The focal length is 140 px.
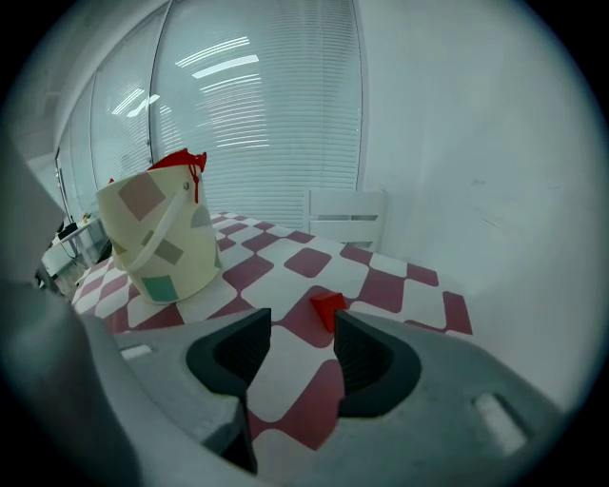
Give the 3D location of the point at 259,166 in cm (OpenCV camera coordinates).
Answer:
(-18.6, -32.4, 56.9)

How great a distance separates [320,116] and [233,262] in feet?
1.96

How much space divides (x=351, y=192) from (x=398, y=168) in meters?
0.23

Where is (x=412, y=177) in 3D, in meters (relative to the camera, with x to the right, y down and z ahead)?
(0.474, -0.277, 0.500)

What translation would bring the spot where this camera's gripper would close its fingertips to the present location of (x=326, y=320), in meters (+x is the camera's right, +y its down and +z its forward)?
(0.037, 0.042, 0.053)

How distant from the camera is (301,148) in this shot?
524 mm

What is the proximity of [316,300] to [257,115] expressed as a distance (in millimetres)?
687

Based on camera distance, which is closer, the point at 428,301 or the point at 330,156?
the point at 428,301

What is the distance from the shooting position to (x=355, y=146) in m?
0.50

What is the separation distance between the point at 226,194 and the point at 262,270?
0.56 m

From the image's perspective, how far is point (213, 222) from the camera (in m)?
0.49

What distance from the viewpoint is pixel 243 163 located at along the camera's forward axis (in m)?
0.56

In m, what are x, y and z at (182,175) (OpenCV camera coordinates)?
(-0.158, -0.087, 0.147)

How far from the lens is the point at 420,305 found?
17.3 centimetres

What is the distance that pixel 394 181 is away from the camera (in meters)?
0.53

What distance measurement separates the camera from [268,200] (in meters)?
0.64

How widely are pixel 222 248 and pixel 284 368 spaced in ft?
0.97

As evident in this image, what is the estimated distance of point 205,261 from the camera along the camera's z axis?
0.691 feet

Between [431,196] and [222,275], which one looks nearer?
[222,275]

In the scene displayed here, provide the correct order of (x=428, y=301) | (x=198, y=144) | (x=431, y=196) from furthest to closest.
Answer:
(x=198, y=144) > (x=431, y=196) > (x=428, y=301)

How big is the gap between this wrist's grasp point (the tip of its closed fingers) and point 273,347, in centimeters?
7.5

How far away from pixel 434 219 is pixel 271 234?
58.4cm

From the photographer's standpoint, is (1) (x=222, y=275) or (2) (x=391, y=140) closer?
(1) (x=222, y=275)

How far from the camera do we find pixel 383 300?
191 millimetres

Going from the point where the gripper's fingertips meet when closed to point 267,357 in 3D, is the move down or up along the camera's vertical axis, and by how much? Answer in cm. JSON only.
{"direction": "down", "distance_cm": 7.0}

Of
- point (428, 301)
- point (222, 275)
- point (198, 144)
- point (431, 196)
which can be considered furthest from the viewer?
point (198, 144)

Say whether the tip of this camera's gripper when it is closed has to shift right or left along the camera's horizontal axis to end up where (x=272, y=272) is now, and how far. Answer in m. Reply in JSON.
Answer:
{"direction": "left", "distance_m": 0.047}
